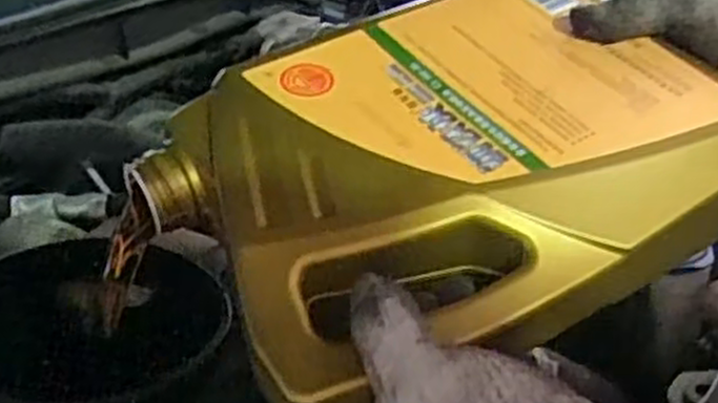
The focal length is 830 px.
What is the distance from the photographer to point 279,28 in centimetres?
94.4

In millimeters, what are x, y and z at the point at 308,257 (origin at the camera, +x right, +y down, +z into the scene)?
(-23, 26, 385)

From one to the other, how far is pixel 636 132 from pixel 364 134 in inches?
5.63

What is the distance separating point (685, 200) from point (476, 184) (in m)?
0.11

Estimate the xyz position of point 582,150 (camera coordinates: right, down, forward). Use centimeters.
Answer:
(11.4, -2.6, 41.8)

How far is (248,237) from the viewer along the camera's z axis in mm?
388

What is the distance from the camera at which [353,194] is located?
404 mm

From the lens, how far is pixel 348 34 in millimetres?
491

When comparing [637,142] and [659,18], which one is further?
[659,18]

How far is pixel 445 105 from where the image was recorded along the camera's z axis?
1.461 feet

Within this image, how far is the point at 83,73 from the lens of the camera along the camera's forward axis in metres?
0.89

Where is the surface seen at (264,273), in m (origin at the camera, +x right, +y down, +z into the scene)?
(-0.042, 0.032, 0.379)

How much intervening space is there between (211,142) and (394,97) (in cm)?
10.0

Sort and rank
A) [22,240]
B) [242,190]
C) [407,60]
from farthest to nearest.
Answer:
[22,240] > [407,60] > [242,190]

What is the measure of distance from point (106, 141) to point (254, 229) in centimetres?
52.7

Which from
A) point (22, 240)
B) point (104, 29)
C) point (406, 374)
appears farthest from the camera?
point (104, 29)

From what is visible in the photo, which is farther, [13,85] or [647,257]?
[13,85]

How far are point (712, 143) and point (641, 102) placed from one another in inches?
1.70

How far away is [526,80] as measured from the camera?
45.9 centimetres

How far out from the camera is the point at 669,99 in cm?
44.8

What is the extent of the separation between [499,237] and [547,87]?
0.10m

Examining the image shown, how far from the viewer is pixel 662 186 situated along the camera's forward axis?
419mm

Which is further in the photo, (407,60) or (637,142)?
(407,60)
